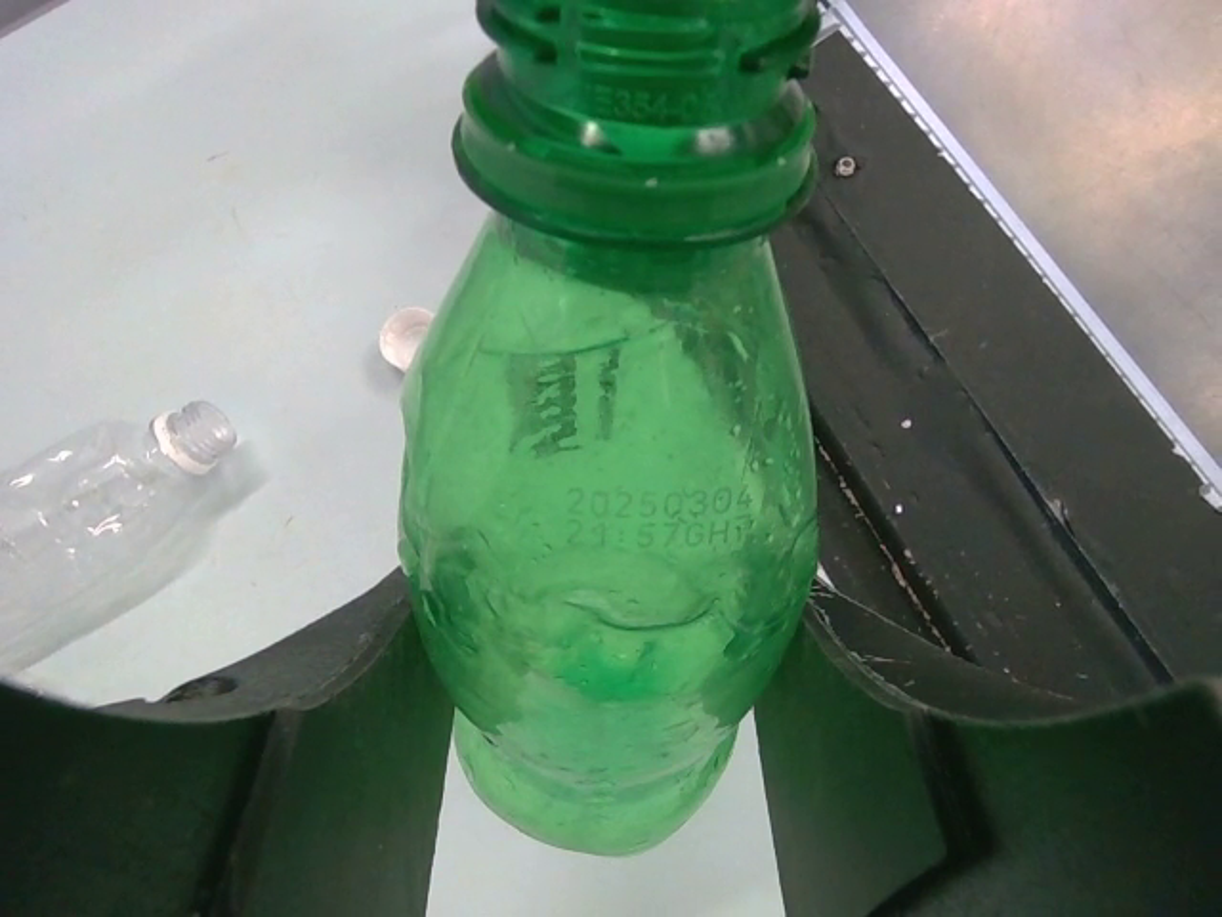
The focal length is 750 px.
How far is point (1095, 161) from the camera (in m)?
0.342
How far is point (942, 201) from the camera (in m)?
0.345
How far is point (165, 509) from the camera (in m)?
0.353
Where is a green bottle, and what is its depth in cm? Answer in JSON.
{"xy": [608, 539], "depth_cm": 8.3}
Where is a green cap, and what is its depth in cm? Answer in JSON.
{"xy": [638, 123], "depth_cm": 6.7}
